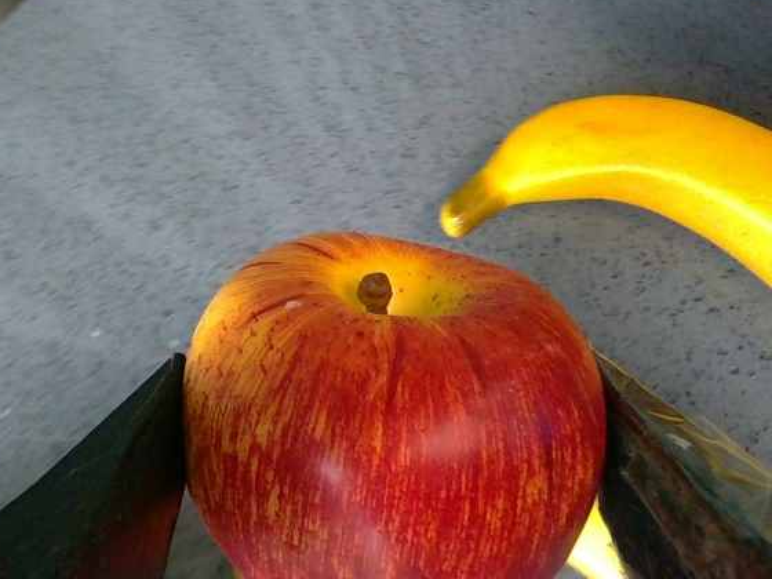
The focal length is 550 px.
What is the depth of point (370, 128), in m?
0.279
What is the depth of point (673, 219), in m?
0.215
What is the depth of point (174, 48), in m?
0.337
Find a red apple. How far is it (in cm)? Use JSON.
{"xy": [421, 440], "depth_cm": 6.9}
